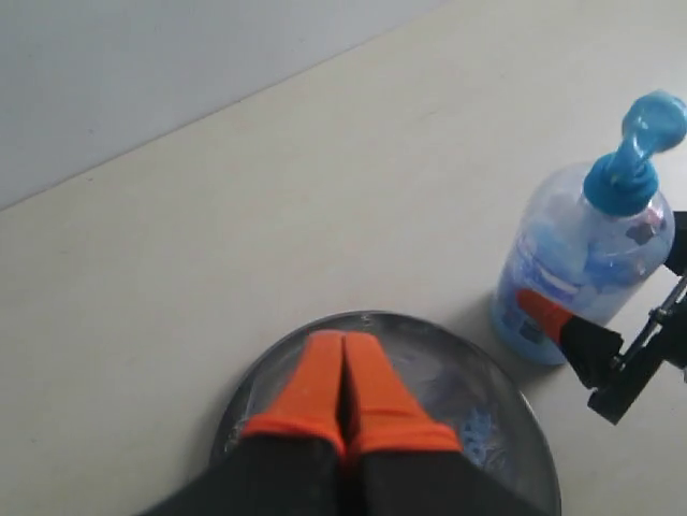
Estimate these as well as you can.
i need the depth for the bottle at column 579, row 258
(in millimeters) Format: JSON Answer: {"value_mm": 340}
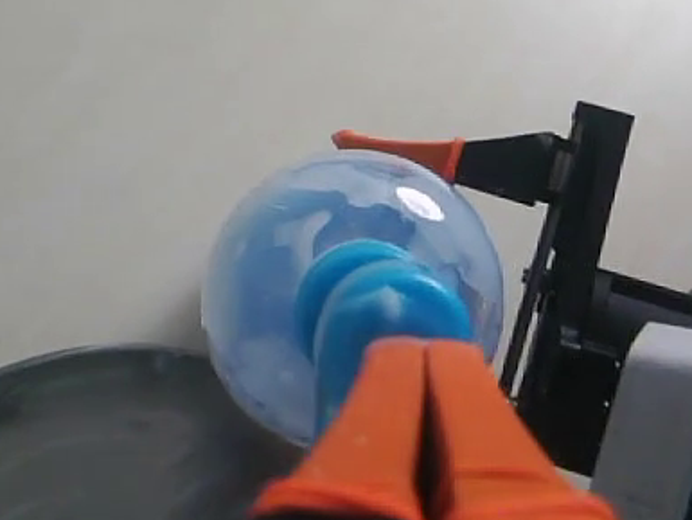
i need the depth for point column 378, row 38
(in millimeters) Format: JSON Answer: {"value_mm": 475}
